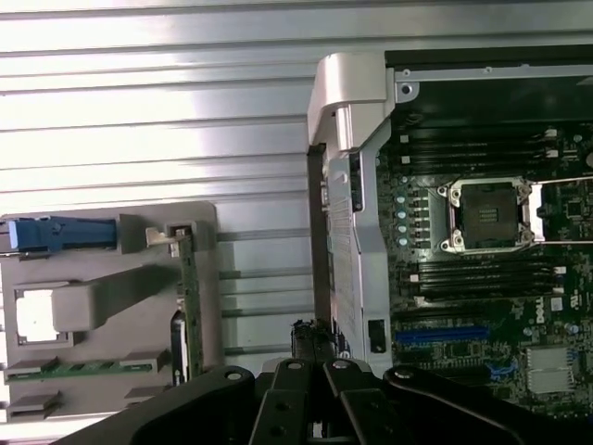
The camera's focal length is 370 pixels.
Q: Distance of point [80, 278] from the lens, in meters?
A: Approximately 0.366 m.
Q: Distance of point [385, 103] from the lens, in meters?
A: Approximately 0.215 m.
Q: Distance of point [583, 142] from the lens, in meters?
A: Approximately 0.370 m.
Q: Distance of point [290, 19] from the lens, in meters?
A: Approximately 0.378 m.
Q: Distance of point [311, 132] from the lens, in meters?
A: Approximately 0.305 m.
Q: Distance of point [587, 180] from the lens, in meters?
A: Approximately 0.371 m.
